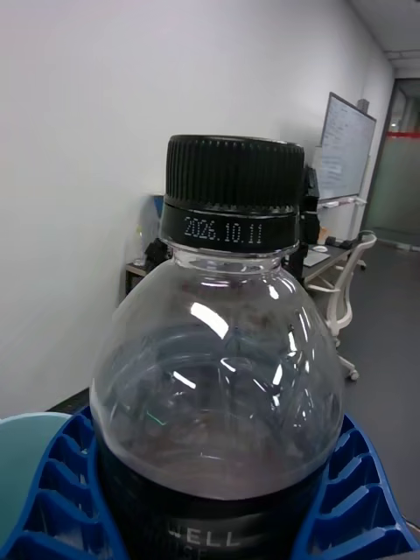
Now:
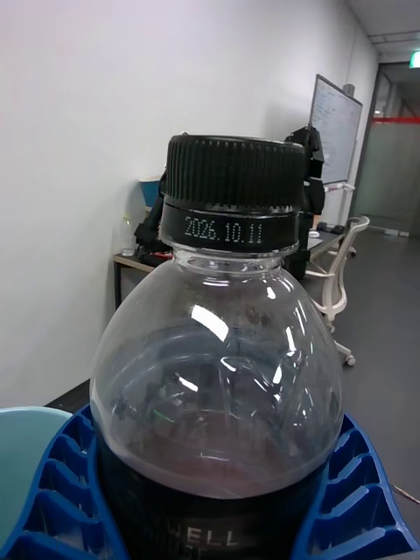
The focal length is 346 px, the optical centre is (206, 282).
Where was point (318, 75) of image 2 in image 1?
[331, 93]
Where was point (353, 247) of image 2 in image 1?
[363, 260]
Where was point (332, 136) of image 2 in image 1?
[345, 151]
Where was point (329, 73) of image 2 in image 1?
[342, 90]
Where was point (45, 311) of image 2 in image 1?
[58, 317]
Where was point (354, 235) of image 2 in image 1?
[361, 252]
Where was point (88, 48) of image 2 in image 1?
[109, 71]
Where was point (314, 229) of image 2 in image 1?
[322, 244]
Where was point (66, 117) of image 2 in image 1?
[86, 135]
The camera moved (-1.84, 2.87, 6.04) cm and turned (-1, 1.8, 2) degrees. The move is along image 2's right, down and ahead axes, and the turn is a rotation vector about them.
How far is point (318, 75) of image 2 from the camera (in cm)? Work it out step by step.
Match in image 1: (331, 93)
Lens distortion: small
With the camera's turn undone = (331, 93) rotated by (1, -1.8, -2) degrees = (313, 83)
Parallax in y = 83 − 75 = 8 px, too small to triangulate
Depth ≈ 275.5 cm
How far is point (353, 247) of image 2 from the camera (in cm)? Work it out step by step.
Match in image 1: (363, 260)
Lens distortion: small
With the camera's turn undone = (363, 260) rotated by (1, -1.8, -2) degrees = (349, 249)
Parallax in x = 349 − 353 = -4 px, too small to triangulate
Depth ≈ 506.5 cm
